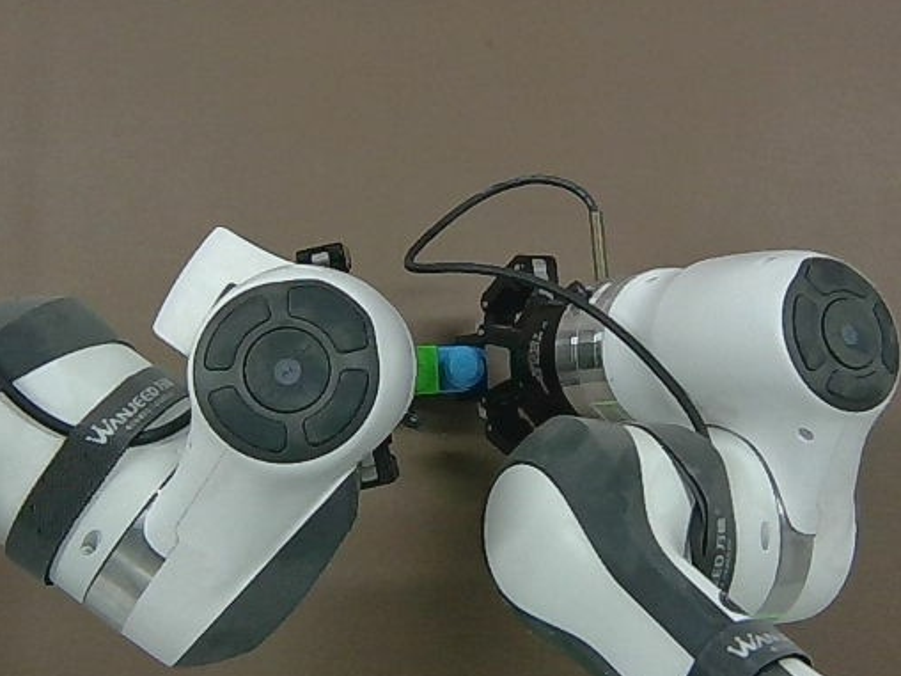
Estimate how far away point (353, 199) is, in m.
0.872
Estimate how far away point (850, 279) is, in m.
0.542
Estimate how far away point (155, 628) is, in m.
0.484
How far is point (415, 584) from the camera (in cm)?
83.8
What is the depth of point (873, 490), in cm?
84.4
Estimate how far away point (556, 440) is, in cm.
52.6
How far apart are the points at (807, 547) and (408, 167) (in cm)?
43.4
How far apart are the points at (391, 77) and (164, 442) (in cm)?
45.4
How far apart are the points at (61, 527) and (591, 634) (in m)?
0.216
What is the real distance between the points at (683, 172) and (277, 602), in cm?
49.5
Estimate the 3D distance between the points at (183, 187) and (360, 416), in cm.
47.0
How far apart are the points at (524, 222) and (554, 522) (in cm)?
39.1
